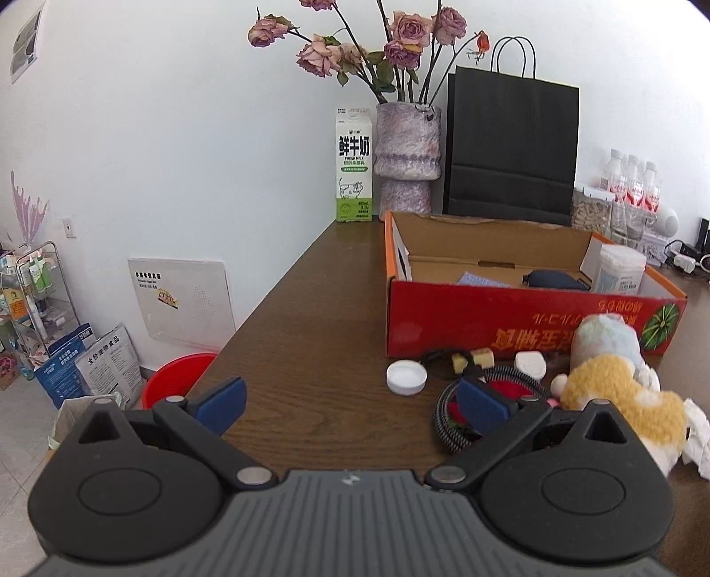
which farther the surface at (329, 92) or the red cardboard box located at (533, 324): The surface at (329, 92).
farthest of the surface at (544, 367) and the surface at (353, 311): The surface at (353, 311).
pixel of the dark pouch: (557, 280)
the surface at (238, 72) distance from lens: 637 millimetres.
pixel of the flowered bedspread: Not in view.
